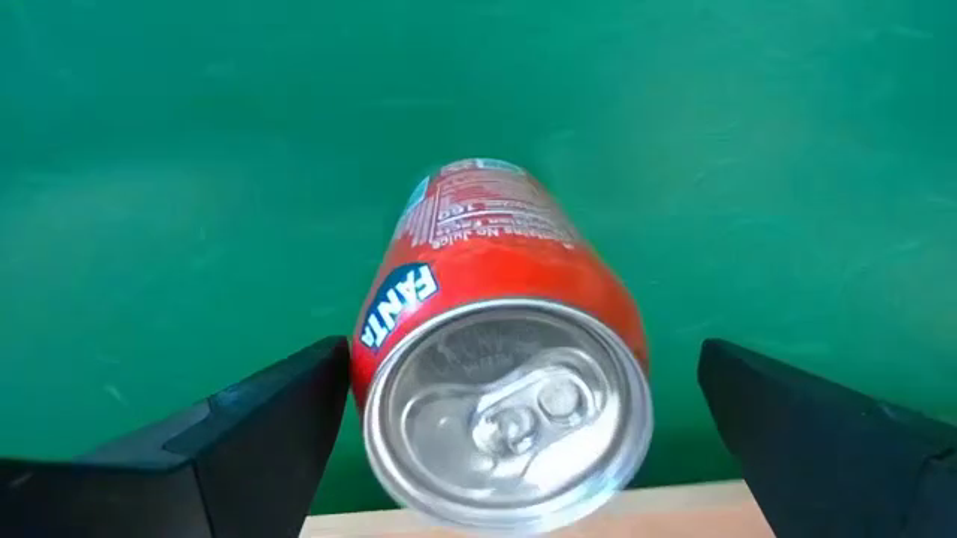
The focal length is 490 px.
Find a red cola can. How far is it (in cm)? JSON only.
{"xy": [503, 395], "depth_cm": 9.4}
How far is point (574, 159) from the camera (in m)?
0.198
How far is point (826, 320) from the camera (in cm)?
23.6
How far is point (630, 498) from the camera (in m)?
0.219
